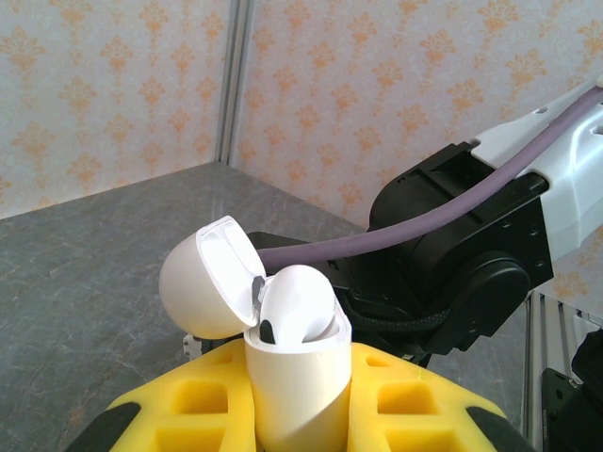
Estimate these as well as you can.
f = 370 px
Seen from the camera, the white plastic earbud located at (298, 300) lies at a depth of eight centimetres.
Along the camera's viewing axis, the lid is eight centimetres out.
